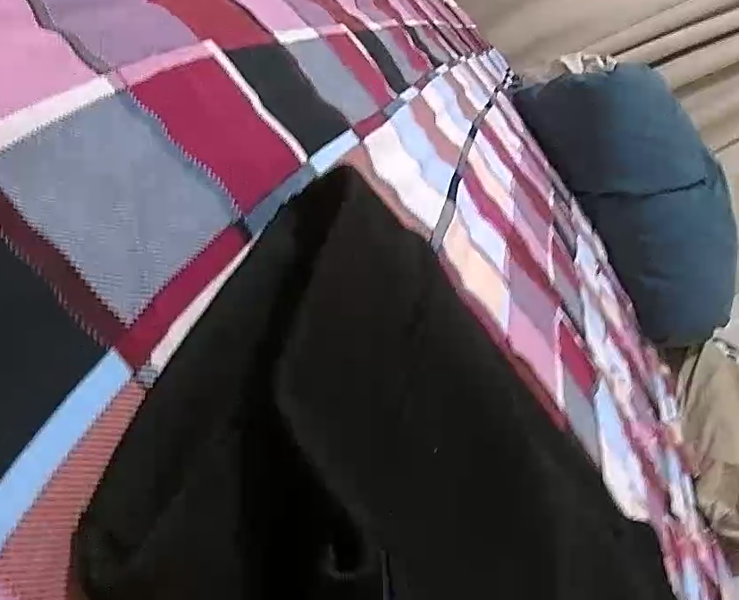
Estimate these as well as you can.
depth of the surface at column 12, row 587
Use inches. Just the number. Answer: 2.9
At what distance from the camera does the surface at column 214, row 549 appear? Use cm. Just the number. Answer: 10.2
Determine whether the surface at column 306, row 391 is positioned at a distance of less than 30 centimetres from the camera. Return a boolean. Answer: True
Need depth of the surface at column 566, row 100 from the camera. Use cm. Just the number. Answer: 79.1
